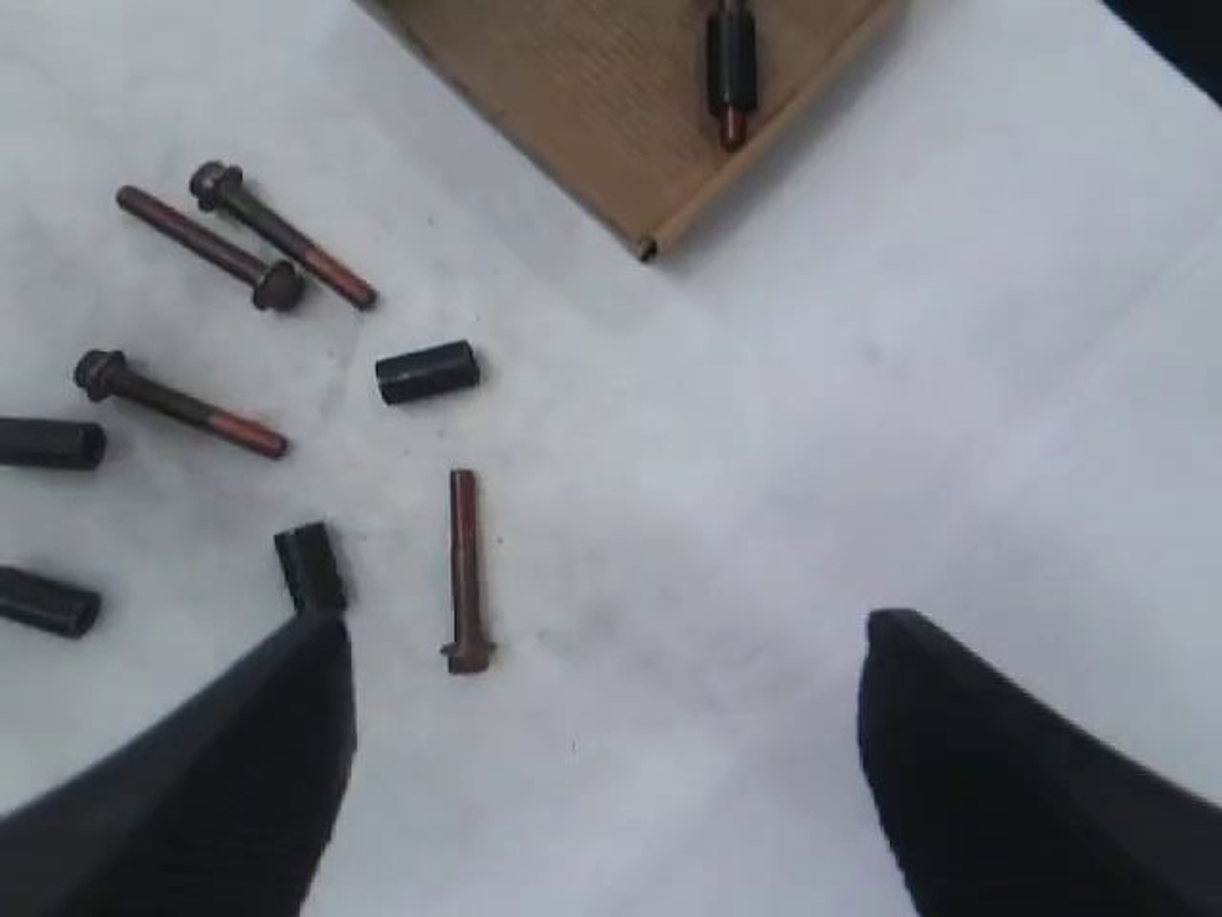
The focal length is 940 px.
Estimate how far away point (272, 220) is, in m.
0.337
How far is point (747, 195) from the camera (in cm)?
35.2
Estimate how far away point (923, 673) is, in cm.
10.1
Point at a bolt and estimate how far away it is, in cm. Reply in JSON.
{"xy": [466, 570], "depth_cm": 33.6}
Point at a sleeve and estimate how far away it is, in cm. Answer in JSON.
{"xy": [426, 369], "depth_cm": 33.2}
